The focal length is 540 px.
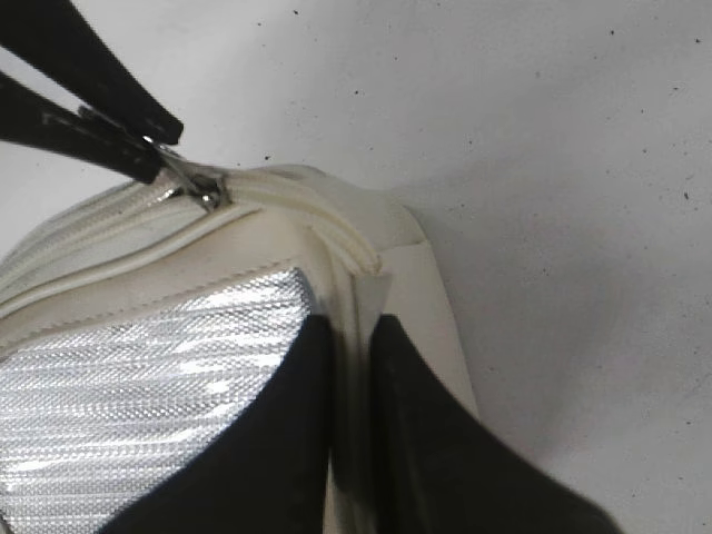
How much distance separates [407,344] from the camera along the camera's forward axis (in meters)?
0.103

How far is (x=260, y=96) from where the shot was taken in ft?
0.849

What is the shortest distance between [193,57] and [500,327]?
7.60 inches

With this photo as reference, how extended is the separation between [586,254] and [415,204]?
73mm

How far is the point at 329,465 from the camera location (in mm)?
104

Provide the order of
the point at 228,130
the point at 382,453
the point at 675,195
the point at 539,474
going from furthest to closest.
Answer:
the point at 228,130 → the point at 675,195 → the point at 382,453 → the point at 539,474

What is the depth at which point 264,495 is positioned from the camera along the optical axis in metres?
0.061

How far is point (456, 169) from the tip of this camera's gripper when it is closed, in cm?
13.5

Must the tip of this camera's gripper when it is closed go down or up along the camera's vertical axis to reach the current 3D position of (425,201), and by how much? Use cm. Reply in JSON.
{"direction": "up", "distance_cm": 4.5}

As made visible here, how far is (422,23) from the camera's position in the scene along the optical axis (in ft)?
0.772

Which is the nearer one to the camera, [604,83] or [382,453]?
[382,453]

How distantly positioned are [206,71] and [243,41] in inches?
0.93

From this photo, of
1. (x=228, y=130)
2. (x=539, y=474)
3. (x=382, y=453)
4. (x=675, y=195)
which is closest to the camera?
(x=539, y=474)

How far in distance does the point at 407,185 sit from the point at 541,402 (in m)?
0.108

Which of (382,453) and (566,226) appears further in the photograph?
(566,226)

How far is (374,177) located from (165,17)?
133mm

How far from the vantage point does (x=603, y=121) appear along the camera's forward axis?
0.217 meters

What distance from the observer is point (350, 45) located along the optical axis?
0.245m

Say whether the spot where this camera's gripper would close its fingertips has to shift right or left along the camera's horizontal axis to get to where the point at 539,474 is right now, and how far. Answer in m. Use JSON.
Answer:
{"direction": "right", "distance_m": 0.023}

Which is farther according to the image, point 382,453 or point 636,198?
point 636,198

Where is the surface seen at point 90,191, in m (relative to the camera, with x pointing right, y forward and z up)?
(-0.141, 0.290, 0.029)

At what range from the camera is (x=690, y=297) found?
0.212 meters

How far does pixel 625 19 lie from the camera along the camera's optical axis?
213 mm

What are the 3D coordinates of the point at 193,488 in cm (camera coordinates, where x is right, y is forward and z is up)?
(-1.9, 6.3, -2.8)

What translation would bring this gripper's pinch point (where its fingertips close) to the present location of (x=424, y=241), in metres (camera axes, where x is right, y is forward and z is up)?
(0.030, 0.117, 0.028)

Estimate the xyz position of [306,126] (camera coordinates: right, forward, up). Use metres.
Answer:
(-0.024, 0.253, 0.056)

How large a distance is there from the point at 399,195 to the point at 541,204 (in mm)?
60
